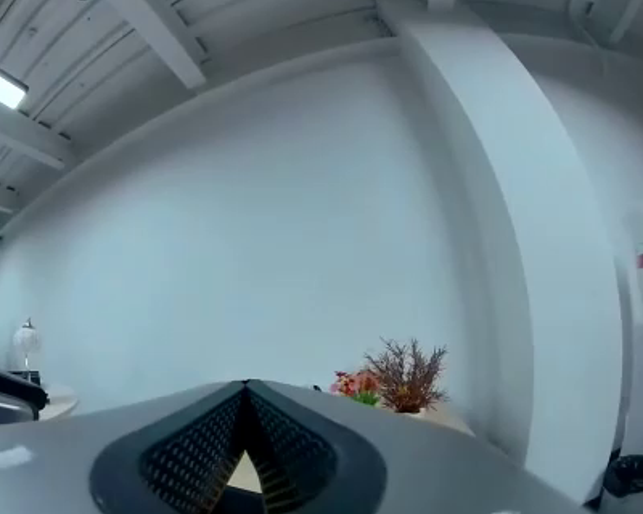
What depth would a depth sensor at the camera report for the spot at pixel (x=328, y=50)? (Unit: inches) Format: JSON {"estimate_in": 49.9}
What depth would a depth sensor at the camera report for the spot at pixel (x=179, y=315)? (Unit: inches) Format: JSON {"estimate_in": 45.1}
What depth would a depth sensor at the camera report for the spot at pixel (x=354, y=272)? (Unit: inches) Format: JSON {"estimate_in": 43.1}
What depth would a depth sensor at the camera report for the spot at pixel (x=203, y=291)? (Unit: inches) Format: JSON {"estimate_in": 45.5}
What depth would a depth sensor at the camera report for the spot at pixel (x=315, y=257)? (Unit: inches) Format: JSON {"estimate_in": 44.4}
